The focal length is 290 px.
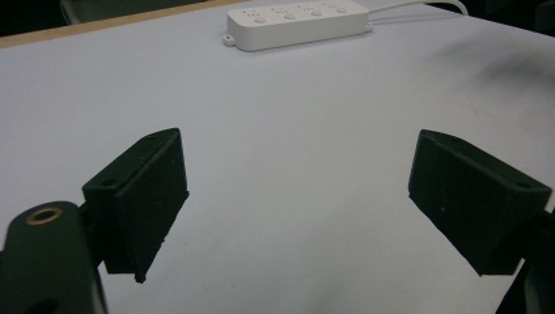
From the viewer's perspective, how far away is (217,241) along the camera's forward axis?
0.170 m

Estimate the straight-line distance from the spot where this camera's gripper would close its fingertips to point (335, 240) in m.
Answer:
0.083

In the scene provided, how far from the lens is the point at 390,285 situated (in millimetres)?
154

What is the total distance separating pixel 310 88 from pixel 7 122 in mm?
281

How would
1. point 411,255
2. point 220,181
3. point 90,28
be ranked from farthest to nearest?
1. point 90,28
2. point 220,181
3. point 411,255

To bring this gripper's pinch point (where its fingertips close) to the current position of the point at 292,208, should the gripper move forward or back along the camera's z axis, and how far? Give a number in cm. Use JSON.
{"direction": "forward", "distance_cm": 7.8}

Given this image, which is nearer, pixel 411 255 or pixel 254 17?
pixel 411 255

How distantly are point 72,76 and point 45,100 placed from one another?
46 mm

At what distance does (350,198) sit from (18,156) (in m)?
0.251

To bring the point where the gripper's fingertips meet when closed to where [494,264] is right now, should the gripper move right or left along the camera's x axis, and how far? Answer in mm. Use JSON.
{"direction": "right", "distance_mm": 46}

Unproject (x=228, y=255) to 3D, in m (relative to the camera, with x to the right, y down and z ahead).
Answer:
(-0.028, 0.057, 0.164)

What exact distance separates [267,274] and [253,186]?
0.213 feet

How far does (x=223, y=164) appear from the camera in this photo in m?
0.219

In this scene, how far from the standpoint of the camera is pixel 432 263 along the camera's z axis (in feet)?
0.538

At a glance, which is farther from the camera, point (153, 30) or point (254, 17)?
point (153, 30)

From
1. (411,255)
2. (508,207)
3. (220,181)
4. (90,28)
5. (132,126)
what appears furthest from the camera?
(90,28)

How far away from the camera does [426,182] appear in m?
0.093

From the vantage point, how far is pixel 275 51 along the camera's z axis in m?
0.371

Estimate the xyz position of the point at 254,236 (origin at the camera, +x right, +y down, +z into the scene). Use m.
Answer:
(-0.014, 0.048, 0.174)

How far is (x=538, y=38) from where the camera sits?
1.471 feet

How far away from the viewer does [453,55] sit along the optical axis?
0.389 m

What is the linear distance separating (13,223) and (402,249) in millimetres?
177

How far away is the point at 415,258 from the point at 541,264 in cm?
11.0

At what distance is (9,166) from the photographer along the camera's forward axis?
0.208m

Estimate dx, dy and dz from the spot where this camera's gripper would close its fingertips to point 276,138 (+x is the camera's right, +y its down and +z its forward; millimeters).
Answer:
(-11, -18, 132)

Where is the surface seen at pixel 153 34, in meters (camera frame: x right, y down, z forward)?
(-0.174, -0.173, 0.397)

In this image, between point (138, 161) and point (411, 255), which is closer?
point (138, 161)
